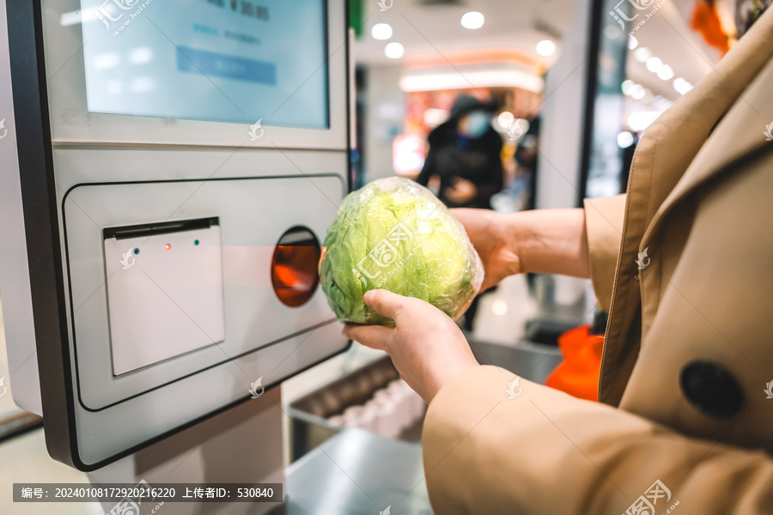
The orange shopping bag at (578,364) appears at a camera distance of 113.3 centimeters.
Along the camera's viewing axis, the person wearing face mask at (465,156) is 247.9 centimeters out.
The clear plastic wrap at (397,252) has a depth from the camera of 68.6 centimeters.
The distance of the person wearing face mask at (465,156) from the receipt printer slot at (163,291) is about 199.6 centimeters.
The distance from the camera to pixel (367,230) exceeds that to pixel (498,408) by 17.8 centimeters.
